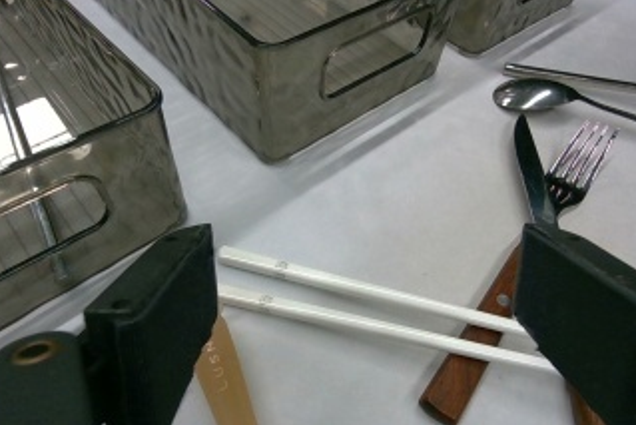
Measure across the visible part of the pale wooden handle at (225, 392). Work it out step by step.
True size: about 1.5 cm
Edge pixels: (206, 399), (245, 385)
Apparent size = sqrt((245 - 206)^2 + (399 - 385)^2) = 41 px
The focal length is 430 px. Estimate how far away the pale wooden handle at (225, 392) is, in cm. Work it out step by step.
Distance = focal length * true size / apparent size = 430 * 1.5 / 41 = 15.7 cm
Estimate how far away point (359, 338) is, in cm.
19.2
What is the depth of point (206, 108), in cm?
26.7
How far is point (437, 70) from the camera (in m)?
0.310
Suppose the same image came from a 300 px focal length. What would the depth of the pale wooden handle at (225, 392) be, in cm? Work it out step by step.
Distance = focal length * true size / apparent size = 300 * 1.5 / 41 = 11.0 cm
